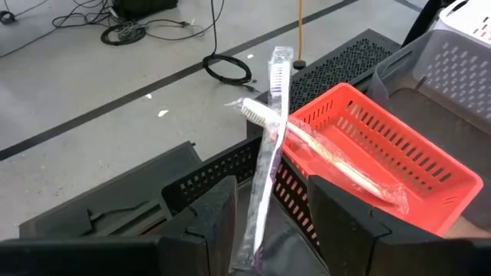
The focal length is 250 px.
<question>What's the along-axis gap between the gripper tips and the toothbrush at pixel 259,114? Roughly is fine.</question>
<answer>12 cm.</answer>
<question>What's the along-axis gap between the gripper tips and the white basket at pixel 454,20? Roughly is fine.</question>
<answer>23 cm.</answer>
<question>need to line up on the white basket, how much each way
Roughly is fine.</question>
<answer>Right: 23 cm, up: 9 cm.</answer>
